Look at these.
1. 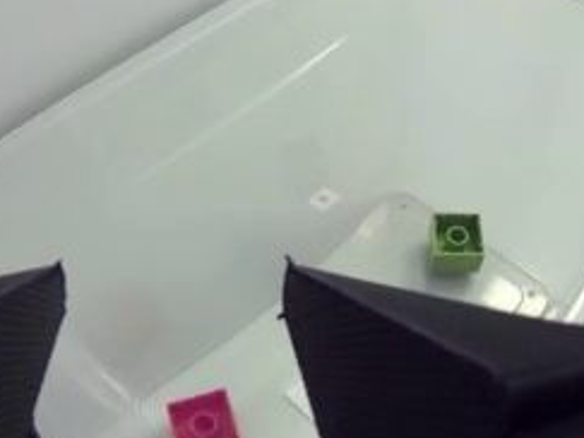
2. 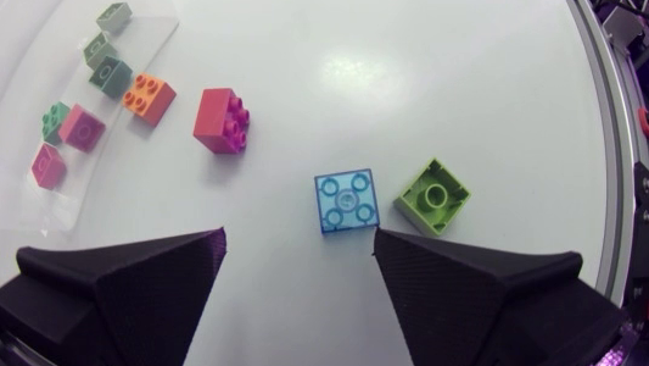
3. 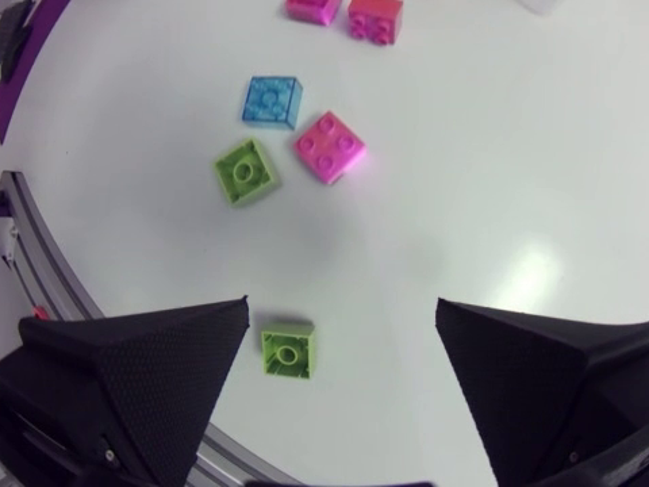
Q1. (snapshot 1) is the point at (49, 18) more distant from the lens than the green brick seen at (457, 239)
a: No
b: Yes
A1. b

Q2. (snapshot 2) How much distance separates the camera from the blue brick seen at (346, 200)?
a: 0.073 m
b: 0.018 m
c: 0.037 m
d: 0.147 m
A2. d

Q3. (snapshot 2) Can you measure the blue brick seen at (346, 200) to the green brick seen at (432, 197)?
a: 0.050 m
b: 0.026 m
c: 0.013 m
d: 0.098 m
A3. a

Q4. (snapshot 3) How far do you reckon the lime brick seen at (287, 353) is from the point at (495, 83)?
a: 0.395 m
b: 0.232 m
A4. b

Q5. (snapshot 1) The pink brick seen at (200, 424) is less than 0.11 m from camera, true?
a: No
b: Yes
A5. a

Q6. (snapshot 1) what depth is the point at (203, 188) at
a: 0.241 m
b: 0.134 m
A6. a

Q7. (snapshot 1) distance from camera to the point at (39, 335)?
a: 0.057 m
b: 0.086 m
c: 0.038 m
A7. b

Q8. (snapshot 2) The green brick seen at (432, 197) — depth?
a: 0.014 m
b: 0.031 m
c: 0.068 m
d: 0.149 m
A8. d

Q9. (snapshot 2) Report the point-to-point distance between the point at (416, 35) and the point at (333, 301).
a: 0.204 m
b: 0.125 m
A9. a

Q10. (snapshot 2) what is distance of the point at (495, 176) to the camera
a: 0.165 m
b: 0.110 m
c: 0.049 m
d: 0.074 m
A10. a

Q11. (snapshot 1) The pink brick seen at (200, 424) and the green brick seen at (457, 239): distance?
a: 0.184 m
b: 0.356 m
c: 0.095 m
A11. a

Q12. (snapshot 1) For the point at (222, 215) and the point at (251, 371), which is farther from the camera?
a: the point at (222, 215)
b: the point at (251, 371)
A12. b

